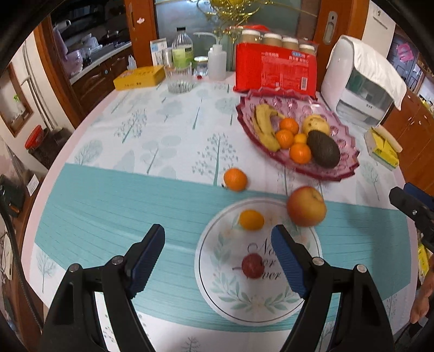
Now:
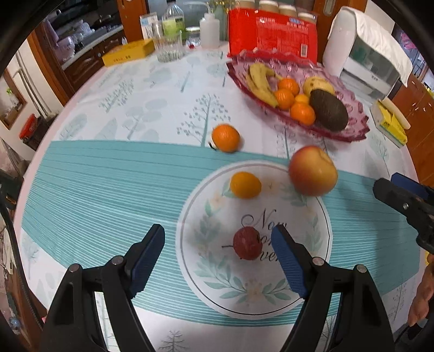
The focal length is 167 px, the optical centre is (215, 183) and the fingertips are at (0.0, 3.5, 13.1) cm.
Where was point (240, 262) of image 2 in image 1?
[247, 280]
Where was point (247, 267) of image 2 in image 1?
[252, 284]
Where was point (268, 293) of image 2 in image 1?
[269, 305]
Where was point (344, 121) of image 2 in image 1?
[336, 160]
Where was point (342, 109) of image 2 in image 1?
[335, 151]
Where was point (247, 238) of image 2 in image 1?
[253, 262]
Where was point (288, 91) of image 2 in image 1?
[288, 132]
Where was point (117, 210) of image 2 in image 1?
[137, 237]
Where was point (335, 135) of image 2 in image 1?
[326, 176]
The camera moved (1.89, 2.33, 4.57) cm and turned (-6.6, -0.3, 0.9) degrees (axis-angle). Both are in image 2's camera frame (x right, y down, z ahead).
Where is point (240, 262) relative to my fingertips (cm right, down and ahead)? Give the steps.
Same point in image 1: (247, 280)
Lens distortion: too large to triangulate
Depth by eye ≈ 17.4 cm
Right of the camera ≈ 2.8 cm
Down from the camera ≈ 9.0 cm
Offset = (right, down, depth) - fingertips = (2.8, 9.0, 17.4) - (0.0, 3.5, 13.1) = (2.8, 5.5, 4.3) cm
Is that point where the fingertips would close? no
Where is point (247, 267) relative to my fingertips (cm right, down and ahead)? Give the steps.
Same point in image 1: (252, 284)
Lens distortion: too large to triangulate
Depth by eye ≈ 17.1 cm
Right of the camera ≈ 3.6 cm
Down from the camera ≈ 9.6 cm
Offset = (right, down, depth) - fingertips = (3.6, 9.6, 17.1) - (0.0, 3.5, 13.1) = (3.6, 6.1, 4.0) cm
Is that point where the fingertips would close? no
